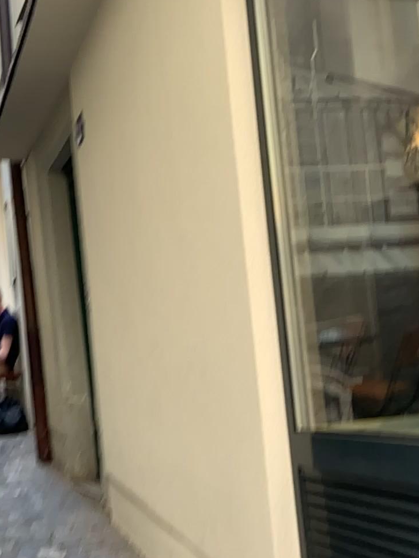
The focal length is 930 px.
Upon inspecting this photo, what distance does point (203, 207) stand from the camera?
9.68 feet

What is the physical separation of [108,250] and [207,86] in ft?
5.15

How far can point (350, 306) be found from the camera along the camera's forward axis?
278 centimetres

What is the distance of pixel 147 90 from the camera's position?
352cm

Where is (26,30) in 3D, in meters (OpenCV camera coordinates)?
(-0.88, -1.19, 4.41)

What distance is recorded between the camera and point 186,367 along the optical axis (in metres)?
3.26

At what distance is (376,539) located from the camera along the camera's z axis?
2.15 metres

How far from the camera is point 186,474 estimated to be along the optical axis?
336 centimetres

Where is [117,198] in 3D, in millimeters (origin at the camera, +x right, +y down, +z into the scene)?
(-409, -355, 4086)

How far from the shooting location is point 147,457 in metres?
3.87

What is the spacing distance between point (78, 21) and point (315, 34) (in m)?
1.86

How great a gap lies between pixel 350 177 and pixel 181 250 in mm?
675

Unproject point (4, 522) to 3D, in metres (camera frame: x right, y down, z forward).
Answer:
(-1.10, 1.31, 4.88)

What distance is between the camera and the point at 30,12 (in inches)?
169

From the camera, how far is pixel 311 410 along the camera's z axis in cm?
264
